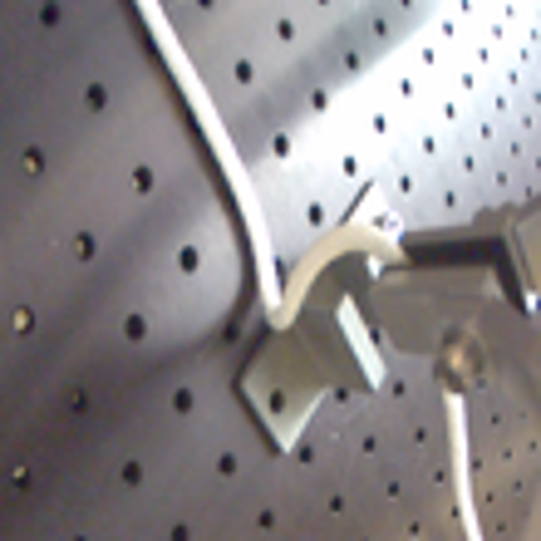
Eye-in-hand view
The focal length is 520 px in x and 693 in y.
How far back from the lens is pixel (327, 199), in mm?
201 mm
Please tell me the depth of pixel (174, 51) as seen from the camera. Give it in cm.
15.8 cm
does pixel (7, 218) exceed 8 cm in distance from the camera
yes
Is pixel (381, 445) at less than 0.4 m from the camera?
yes
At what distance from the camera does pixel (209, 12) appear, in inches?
6.7 in
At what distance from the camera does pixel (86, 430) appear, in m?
0.149 m
